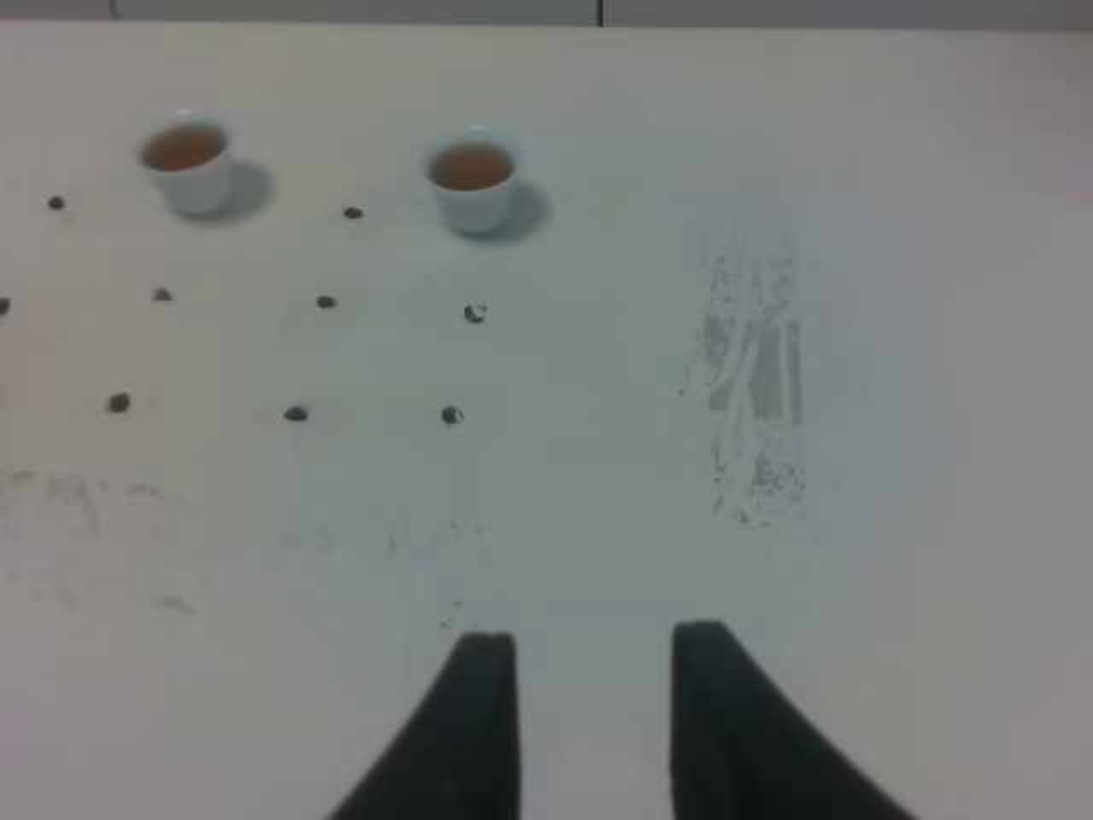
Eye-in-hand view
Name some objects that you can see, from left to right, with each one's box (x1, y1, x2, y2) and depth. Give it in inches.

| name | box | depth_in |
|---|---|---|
| white cup | [137, 109, 236, 215] | 22.3 |
| white cup | [420, 126, 521, 234] | 21.3 |

